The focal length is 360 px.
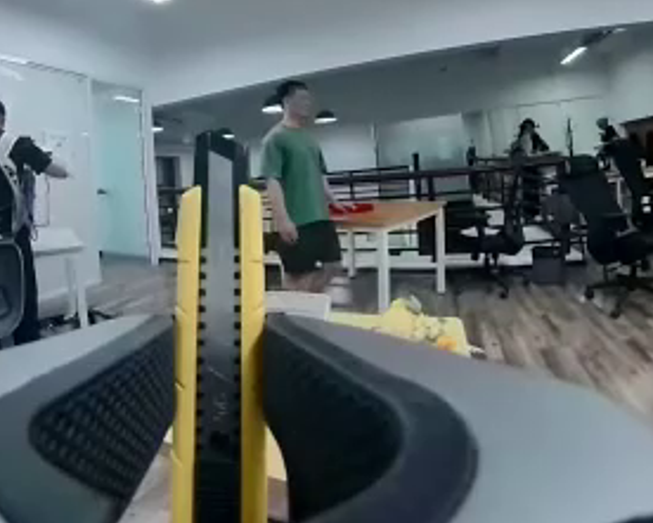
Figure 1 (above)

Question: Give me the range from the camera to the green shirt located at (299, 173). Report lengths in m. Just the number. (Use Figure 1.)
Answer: 2.08

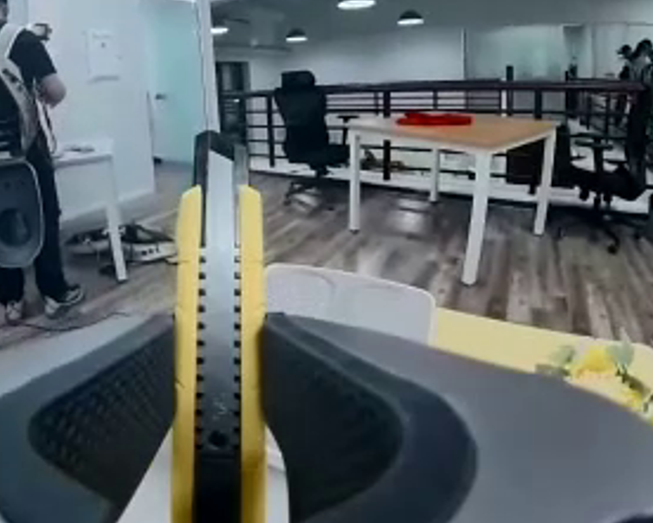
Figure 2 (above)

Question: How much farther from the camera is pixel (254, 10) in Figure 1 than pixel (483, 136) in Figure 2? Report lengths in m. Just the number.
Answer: 1.58

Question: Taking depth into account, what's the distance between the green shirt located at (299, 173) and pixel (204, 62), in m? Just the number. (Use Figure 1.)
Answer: 2.99

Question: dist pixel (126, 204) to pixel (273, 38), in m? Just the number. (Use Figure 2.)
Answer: 3.59

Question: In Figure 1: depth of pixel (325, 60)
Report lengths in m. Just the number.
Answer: 3.57

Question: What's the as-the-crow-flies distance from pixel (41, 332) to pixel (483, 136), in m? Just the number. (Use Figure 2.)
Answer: 2.52

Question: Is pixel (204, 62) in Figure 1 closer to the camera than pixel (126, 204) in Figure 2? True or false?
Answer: False.

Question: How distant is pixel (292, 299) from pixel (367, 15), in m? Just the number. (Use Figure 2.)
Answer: 5.59

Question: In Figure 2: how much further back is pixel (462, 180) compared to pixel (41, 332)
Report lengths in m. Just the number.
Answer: 2.02

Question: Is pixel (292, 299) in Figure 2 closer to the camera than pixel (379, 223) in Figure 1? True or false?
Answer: True.

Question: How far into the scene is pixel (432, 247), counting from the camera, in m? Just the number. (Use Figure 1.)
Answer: 4.08

